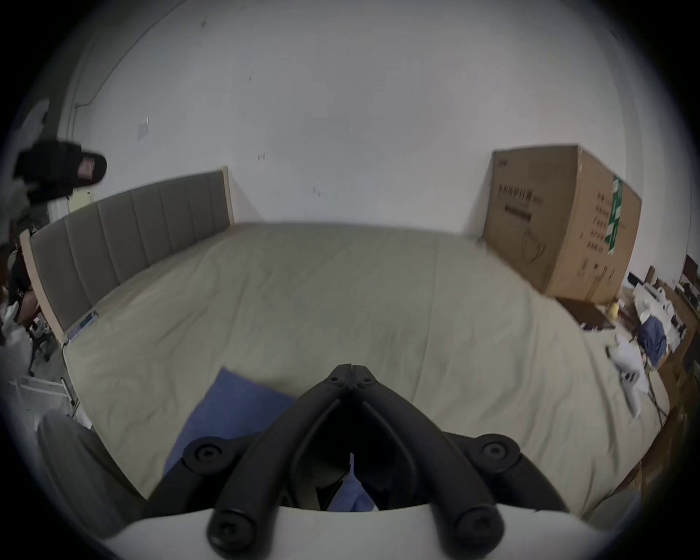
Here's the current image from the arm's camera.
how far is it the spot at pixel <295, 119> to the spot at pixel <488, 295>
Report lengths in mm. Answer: Close to 1173 millimeters.
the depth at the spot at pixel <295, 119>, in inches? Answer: About 33.9 inches from the camera.
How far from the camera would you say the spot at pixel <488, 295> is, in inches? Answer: It's about 18.7 inches away.
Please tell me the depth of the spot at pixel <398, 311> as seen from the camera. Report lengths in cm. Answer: 41.8 centimeters or so.
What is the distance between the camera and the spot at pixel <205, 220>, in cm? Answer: The spot at pixel <205, 220> sits about 93.0 centimeters away.
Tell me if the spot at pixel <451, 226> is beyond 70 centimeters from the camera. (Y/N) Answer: Y
